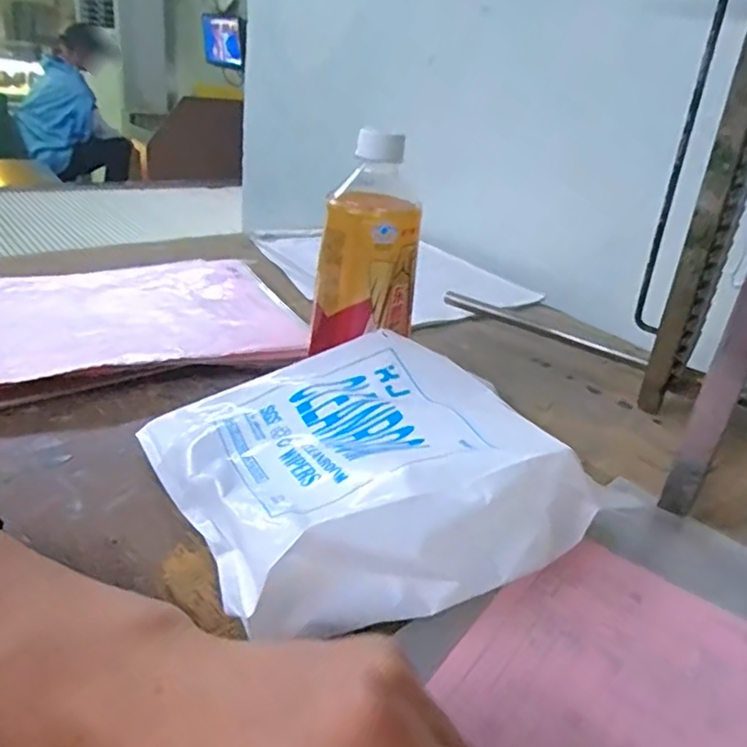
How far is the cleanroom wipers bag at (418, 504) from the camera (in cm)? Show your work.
Endpoints: (221, 597), (578, 455)
Actual size ≈ 20.9 cm
Apparent size = √((578 - 221)² + (597 - 455)²) = 384 px
Focal length ≈ 620 px
Depth = focal length × actual size / apparent size = 620 × 20.9 / 384 = 33.7 cm
